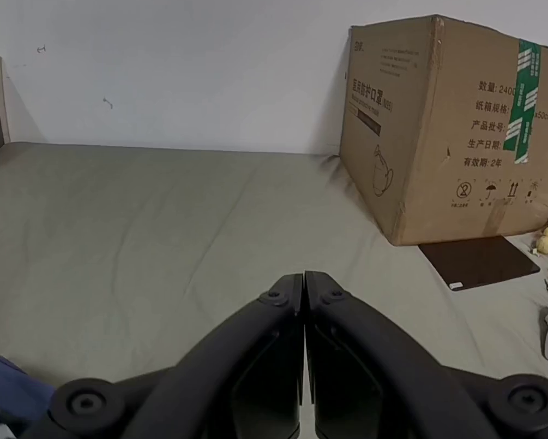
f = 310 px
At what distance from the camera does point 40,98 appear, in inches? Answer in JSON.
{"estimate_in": 39.7}
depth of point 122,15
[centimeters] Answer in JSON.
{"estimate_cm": 86.8}
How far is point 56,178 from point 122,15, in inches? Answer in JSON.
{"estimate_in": 24.2}
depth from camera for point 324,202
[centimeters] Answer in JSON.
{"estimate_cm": 83.2}
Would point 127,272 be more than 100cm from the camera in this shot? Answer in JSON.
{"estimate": false}
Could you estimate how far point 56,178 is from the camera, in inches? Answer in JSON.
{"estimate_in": 32.5}
